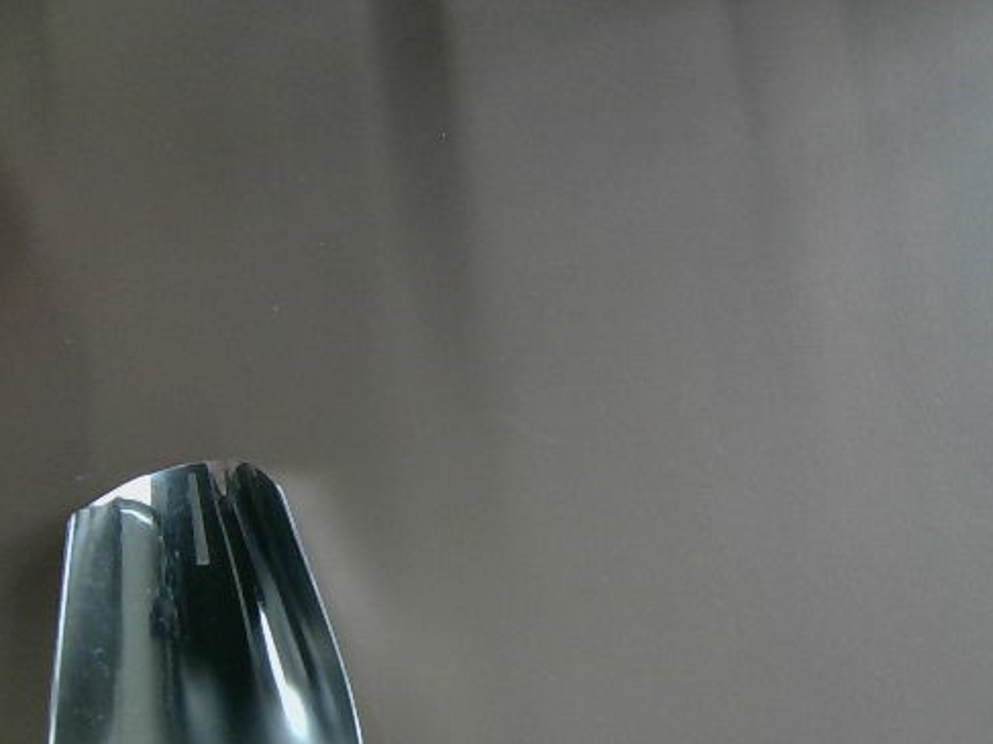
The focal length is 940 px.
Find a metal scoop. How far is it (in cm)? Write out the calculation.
Pixel: (206, 708)
Endpoints: (49, 711), (355, 711)
Span in the image = 355 - 49 = 306 px
Actual span ≈ 9.5 cm
Depth = focal length × actual span / span in the image = 940 × 9.5 / 306 = 29.2 cm
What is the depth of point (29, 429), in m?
0.32
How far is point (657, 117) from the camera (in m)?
0.33
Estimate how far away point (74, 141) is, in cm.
32.3
